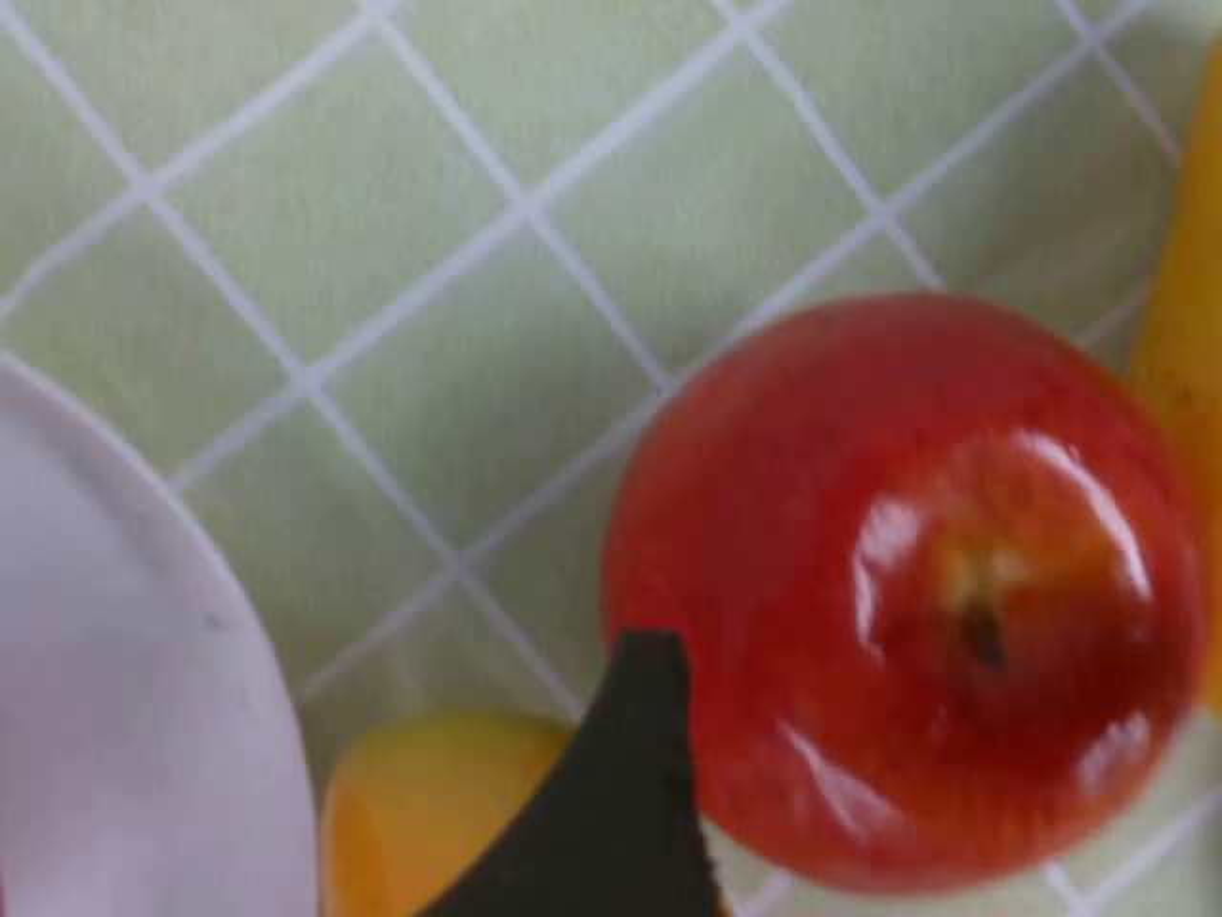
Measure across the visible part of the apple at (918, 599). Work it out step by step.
True span: about 7.5 cm
Edges: (765, 328), (1060, 850)
Span in pixels = sqrt((1060 - 765)^2 + (850 - 328)^2) = 600 px
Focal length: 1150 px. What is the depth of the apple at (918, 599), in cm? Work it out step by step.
Depth = focal length * true span / span in pixels = 1150 * 7.5 / 600 = 14.4 cm
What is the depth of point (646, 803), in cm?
7.6
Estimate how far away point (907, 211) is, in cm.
20.3
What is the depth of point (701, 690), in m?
0.10
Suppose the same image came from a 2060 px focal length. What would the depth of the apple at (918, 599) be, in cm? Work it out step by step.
Depth = focal length * true span / span in pixels = 2060 * 7.5 / 600 = 25.8 cm
